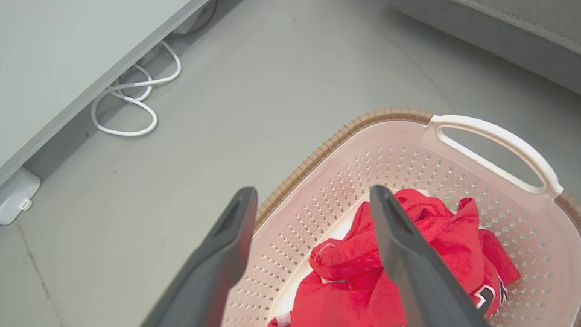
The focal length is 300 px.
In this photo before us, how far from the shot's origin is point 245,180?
0.449 metres

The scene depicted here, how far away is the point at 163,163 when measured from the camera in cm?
50.0

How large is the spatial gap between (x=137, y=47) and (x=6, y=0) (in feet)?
0.566

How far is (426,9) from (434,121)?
258 millimetres

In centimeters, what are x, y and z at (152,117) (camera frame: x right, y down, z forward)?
(-24.2, -8.2, 54.8)

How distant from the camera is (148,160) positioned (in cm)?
51.0

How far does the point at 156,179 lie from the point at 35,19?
26.1 centimetres

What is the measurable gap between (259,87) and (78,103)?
0.955ft

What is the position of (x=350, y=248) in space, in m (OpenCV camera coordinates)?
(0.052, 0.075, 0.250)

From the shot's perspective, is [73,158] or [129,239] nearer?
[129,239]

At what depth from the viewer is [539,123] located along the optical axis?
1.221ft

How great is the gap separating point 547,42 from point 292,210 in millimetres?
346

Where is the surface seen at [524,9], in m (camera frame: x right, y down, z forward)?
(0.258, -0.172, 0.297)

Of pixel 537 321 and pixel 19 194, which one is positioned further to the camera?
pixel 19 194

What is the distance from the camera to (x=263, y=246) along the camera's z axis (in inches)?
10.75

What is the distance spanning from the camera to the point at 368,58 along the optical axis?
0.497 meters

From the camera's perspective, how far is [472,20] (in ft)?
1.196

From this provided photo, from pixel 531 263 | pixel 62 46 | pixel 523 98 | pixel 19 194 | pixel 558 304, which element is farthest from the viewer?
pixel 19 194

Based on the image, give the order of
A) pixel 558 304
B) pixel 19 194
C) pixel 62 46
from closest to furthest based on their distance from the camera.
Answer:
pixel 558 304 < pixel 62 46 < pixel 19 194

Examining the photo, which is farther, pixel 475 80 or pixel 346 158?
pixel 475 80

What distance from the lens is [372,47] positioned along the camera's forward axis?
0.505 meters

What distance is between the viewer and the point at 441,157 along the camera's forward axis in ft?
0.900

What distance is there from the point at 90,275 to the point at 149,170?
173 mm
